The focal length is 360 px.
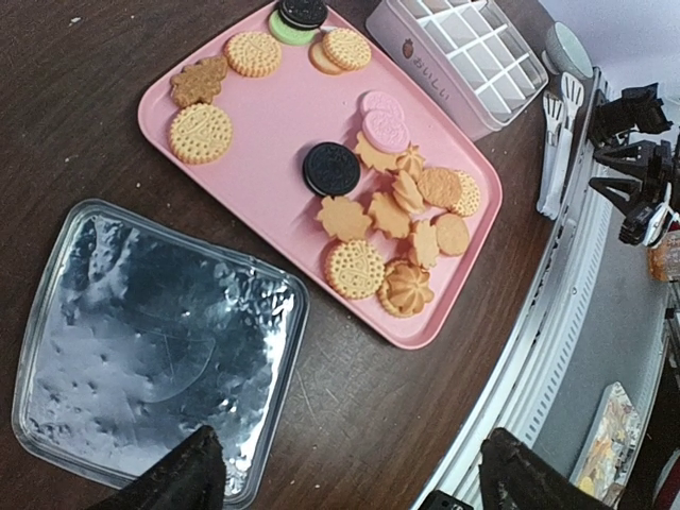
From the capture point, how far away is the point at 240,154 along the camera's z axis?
253mm

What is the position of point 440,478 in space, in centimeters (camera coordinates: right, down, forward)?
(8.9, 20.8, 30.1)

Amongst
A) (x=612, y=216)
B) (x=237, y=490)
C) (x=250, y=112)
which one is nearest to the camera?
(x=237, y=490)

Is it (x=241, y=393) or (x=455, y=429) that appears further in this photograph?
(x=455, y=429)

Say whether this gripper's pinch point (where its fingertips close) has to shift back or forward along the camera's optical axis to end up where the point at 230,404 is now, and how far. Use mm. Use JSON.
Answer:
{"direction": "forward", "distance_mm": 139}

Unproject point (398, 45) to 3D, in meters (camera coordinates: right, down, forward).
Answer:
(0.050, -0.223, 0.315)

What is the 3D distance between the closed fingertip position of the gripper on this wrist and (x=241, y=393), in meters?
0.167

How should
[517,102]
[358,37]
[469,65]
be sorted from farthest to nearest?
[517,102] → [469,65] → [358,37]

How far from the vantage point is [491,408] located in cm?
33.7

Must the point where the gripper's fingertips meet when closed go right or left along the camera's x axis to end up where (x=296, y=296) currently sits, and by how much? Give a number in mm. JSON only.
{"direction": "left", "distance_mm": 40}

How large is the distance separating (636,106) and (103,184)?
74.1cm

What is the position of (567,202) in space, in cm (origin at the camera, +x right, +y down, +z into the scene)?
(31.2, -9.0, 44.3)

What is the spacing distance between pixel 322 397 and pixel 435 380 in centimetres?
10.9

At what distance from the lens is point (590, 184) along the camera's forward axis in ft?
1.276

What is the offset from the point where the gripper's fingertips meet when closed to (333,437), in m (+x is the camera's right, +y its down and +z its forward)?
(-0.014, 0.083, 0.169)

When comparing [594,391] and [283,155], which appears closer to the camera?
[283,155]

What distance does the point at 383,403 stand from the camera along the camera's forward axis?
11.20 inches

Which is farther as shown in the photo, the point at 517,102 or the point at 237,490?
the point at 517,102

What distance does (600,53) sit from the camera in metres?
0.586

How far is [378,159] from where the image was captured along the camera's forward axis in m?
0.287

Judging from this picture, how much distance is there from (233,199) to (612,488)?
2.173ft

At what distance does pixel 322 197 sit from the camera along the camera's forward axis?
0.275 meters

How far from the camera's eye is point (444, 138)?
1.127ft

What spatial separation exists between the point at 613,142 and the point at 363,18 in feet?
1.687

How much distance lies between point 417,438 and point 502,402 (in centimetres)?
11.5

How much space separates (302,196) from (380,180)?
75mm

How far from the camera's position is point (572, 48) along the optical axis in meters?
0.445
